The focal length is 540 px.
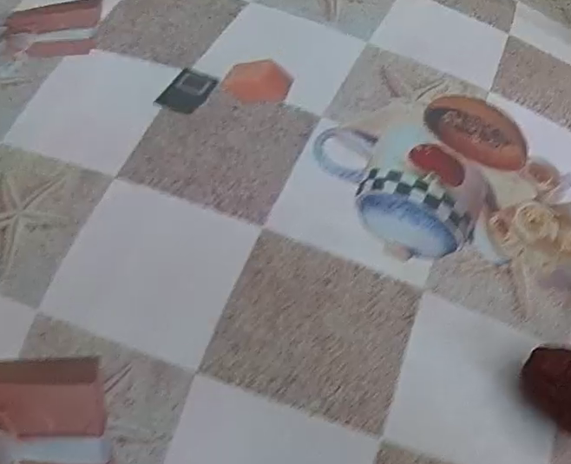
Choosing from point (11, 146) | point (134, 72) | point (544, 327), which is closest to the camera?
point (544, 327)

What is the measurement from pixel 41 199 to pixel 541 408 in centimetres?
20.7

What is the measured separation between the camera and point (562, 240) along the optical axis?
213 millimetres

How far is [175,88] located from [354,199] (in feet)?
0.312

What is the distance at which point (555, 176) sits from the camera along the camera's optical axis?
23.0 centimetres

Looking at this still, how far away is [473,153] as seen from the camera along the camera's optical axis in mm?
230

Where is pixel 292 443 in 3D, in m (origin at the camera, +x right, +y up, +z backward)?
(0.001, -0.066, -0.160)

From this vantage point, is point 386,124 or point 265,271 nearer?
point 265,271

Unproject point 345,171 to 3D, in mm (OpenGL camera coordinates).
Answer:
(23, 25, -216)

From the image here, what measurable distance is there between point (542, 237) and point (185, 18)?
202 mm

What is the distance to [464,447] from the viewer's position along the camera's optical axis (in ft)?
0.535

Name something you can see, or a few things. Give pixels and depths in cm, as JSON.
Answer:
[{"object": "checked table", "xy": [155, 242], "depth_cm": 19.3}]

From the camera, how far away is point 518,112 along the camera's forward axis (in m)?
0.246

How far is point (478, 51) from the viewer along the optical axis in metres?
0.266

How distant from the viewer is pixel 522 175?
22.8cm

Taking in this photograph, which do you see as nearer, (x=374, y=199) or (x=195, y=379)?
(x=195, y=379)

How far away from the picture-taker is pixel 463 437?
0.540 feet

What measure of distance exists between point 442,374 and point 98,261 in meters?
0.131
